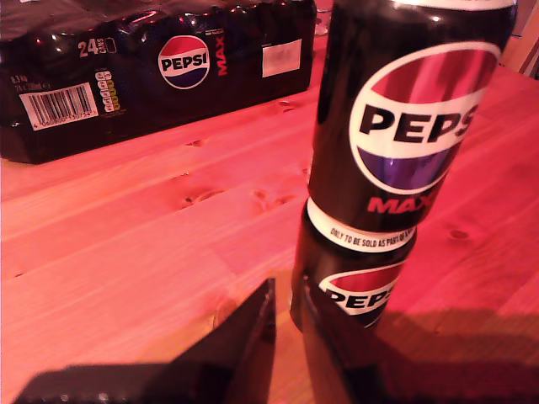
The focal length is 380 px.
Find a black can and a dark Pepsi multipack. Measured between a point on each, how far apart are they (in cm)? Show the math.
Black can: pixel (410, 63), depth ≈ 12.2 cm
Dark Pepsi multipack: pixel (98, 73), depth ≈ 37.0 cm
Offset in the image plane ≈ 22.9 cm
Depth offset = 37.0 − 12.2 = 24.8 cm
Distance = √(offset in the image plane² + depth offset²) = √(22.9² + 24.8²) = 33.8 cm
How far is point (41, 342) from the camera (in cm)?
25.2
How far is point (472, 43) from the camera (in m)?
0.117
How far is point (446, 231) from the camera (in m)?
0.353
